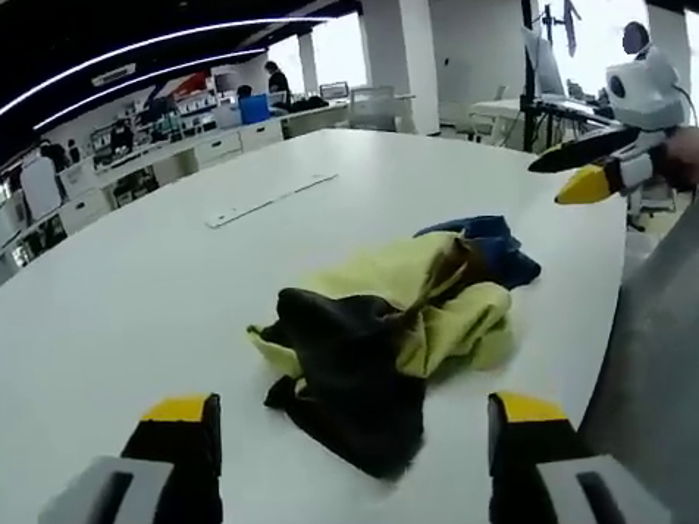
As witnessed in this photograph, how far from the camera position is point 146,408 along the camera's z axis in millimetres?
209

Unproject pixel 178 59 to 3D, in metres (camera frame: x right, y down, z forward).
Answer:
(-3.632, -4.329, 4.799)

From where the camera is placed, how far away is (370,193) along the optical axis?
1.805 ft

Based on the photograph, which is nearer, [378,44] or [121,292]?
[121,292]

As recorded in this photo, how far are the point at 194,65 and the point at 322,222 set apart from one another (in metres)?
7.38

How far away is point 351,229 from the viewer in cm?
43.9

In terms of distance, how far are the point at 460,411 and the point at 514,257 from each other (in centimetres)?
18.1

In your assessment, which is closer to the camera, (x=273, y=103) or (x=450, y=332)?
(x=450, y=332)

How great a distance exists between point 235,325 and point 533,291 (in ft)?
1.00

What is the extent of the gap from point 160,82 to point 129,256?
7027 mm

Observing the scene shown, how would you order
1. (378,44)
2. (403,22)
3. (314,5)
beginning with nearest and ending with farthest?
(403,22) < (378,44) < (314,5)

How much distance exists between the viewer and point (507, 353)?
22.2 centimetres

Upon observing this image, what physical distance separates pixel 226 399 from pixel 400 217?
339mm

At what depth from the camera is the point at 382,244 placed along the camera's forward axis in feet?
1.28

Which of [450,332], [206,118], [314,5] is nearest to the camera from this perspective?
[450,332]

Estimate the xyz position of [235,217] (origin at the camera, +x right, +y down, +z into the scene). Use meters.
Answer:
(-0.209, -0.082, 0.541)

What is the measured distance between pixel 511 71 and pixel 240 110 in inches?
153.64

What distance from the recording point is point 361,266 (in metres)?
0.28

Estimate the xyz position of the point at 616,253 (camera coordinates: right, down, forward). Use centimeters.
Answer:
(35.9, -1.4, 30.2)

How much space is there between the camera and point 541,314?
248mm

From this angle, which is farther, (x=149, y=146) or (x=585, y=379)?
(x=149, y=146)

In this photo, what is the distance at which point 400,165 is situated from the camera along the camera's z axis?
2.242 ft

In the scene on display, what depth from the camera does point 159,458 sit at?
0.06 metres
